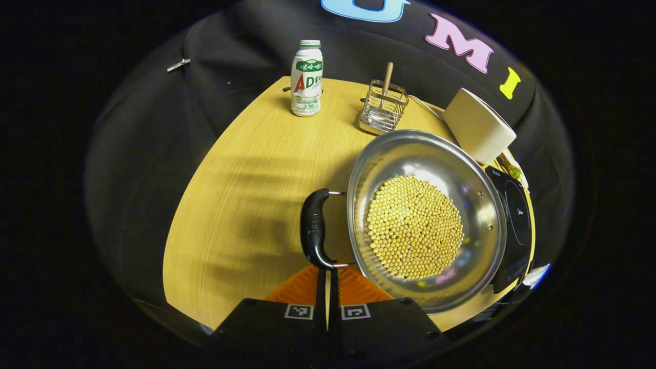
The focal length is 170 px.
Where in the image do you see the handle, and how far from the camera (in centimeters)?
[313, 228], 12.4 centimeters

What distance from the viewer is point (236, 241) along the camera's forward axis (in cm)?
17.4

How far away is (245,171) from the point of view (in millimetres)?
227

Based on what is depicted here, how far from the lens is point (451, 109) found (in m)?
0.368

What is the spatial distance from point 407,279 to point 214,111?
79.3 cm

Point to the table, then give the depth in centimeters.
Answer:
[245, 195], 20.8 centimeters

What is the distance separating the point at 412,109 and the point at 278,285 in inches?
22.41

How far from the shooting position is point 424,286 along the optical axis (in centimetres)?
15.8

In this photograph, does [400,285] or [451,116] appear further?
[451,116]

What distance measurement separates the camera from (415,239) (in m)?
0.201

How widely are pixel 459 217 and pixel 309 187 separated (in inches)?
10.46

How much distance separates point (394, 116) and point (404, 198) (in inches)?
7.14

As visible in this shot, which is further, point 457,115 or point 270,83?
point 270,83

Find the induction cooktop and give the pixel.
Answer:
(512, 221)

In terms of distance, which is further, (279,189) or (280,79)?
(280,79)

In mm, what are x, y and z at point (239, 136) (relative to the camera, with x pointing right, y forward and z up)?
(-173, 263, 111)

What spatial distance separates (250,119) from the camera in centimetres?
29.2

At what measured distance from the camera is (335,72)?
1.606 feet

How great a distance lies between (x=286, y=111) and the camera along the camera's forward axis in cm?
31.9

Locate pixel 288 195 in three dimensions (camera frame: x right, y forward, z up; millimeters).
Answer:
(-58, 220, -11)

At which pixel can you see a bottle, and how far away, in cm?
[306, 78], 22.9 cm
